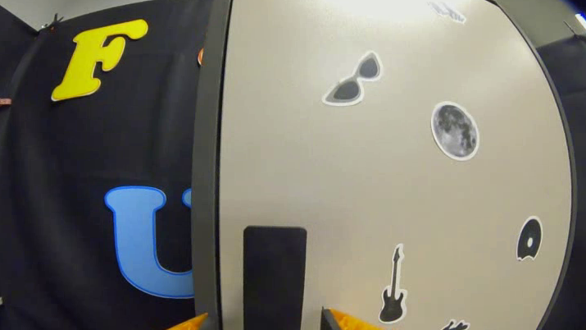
Who's closer to the camera, the surface at (100,257) or the surface at (495,219)?

The closer one is the surface at (495,219).

Judge whether the surface at (169,173) lies more than 1 meter away from the camera. Write 1 for yes and 0 for no.

0

Estimate depth: the surface at (103,161).

Approximately 0.516 meters.

Along the viewing direction, how far away is the surface at (93,270)?

Estimated at 0.471 meters.

Estimate depth: the surface at (178,154).

0.529 meters from the camera.

